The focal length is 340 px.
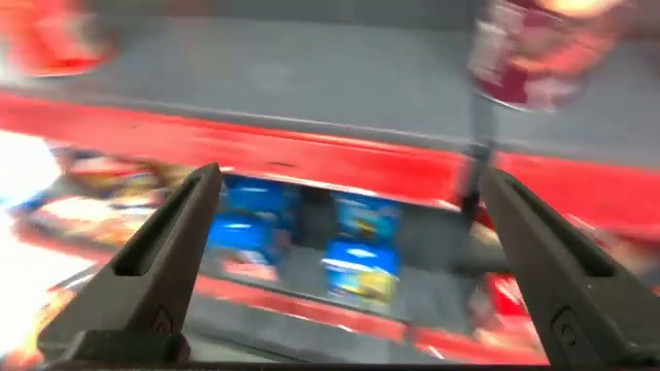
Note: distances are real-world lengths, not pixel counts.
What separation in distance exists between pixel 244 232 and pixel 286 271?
138mm

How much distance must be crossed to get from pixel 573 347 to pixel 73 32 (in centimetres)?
38.5

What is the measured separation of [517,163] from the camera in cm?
21.3

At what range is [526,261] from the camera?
3.75 inches

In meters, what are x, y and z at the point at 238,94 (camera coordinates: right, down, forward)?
(-0.072, -0.073, 0.271)

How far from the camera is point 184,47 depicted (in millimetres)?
321

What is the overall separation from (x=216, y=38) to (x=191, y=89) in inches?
3.05

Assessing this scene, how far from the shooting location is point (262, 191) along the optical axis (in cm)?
56.9

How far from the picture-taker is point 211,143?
26.6cm

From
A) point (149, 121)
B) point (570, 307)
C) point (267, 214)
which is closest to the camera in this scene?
point (570, 307)

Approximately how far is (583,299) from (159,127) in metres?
0.284

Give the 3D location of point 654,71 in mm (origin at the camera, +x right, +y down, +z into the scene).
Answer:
(234, -81, 239)

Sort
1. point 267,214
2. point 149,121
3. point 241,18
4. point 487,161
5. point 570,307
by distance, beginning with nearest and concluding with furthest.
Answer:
point 570,307 < point 487,161 < point 149,121 < point 241,18 < point 267,214

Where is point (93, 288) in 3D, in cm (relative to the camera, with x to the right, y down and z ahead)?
(-5.1, 2.2, 7.2)

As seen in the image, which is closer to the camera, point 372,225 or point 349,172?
point 349,172

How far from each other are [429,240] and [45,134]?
567 millimetres

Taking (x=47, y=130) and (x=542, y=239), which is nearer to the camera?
(x=542, y=239)

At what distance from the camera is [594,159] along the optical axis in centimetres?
20.2

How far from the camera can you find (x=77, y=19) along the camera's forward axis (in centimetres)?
28.8

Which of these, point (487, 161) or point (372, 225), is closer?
point (487, 161)

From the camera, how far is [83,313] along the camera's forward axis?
0.066 metres

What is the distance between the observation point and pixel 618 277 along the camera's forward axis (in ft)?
0.251

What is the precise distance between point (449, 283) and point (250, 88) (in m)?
0.475
